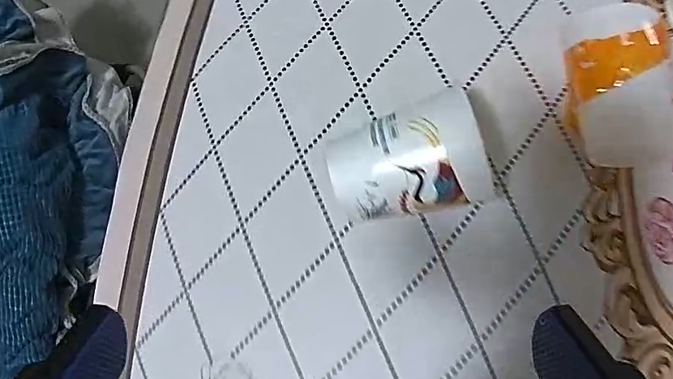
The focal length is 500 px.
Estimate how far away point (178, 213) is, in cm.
39.2
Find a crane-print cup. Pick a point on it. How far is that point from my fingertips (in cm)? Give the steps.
Where the fingertips would meet: pixel (327, 292), depth ≈ 13.1 cm
Crane-print cup: pixel (409, 167), depth ≈ 30.3 cm
Forward = object depth - fingertip depth = 30.3 - 13.1 = 17.2 cm
Right of the fingertips ≈ 5.0 cm
Down from the fingertips ≈ -3.2 cm
Total distance = √(forward² + right² + down²) = √(17.2² + 5.0² + (-3.2)²) = 18.2 cm
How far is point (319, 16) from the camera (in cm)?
41.4
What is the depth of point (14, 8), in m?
0.822
